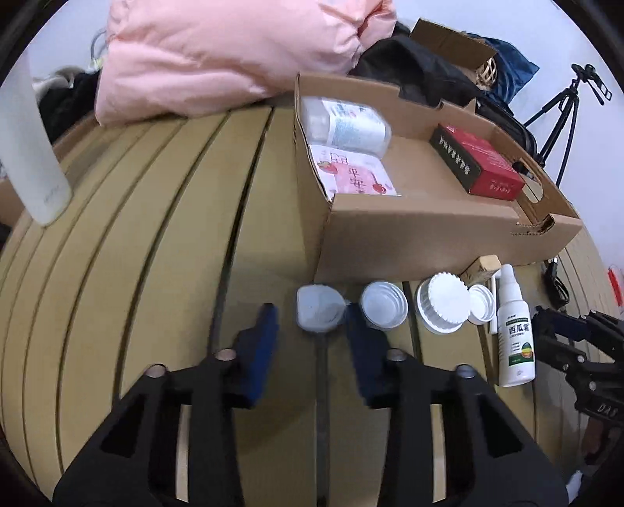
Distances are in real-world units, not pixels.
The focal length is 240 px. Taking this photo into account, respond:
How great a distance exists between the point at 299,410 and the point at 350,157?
7.21 inches

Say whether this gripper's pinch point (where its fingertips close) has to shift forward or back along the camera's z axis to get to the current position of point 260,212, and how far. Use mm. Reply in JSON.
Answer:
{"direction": "forward", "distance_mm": 40}

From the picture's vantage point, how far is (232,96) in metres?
0.24

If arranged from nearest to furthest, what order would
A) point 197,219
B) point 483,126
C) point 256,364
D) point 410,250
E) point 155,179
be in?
point 256,364, point 410,250, point 197,219, point 155,179, point 483,126

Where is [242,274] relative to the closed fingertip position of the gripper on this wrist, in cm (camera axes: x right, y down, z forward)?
(-4.0, -1.9, 0.9)

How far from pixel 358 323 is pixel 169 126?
31.5cm

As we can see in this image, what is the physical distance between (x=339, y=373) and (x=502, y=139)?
374 mm

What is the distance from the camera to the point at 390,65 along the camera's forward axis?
0.27 m

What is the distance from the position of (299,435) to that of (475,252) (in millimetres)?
147

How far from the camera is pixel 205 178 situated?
7.35 inches

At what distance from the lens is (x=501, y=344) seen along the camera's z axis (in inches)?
4.55

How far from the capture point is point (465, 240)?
0.12 m

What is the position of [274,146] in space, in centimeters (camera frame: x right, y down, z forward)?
(-3.5, -10.2, 22.5)

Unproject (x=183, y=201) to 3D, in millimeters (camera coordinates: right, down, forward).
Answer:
(-99, -36, 169)

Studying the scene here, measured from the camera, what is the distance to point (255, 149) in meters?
0.22

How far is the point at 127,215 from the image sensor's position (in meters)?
0.15

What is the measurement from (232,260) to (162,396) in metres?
0.10

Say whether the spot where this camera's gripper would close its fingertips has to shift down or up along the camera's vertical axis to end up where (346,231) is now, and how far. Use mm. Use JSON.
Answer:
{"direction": "up", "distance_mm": 42}

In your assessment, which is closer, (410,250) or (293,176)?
(410,250)

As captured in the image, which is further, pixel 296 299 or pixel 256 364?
pixel 296 299

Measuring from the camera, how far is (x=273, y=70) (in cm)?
22.2

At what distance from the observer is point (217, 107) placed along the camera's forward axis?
0.839 ft

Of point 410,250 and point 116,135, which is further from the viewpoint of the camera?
point 116,135

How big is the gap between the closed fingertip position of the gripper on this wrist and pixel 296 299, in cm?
1.0

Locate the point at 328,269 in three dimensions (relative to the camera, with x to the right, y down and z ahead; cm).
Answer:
(1.0, 1.1, 12.3)

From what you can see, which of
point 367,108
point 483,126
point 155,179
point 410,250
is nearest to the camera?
point 410,250

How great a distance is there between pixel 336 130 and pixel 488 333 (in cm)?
20.3
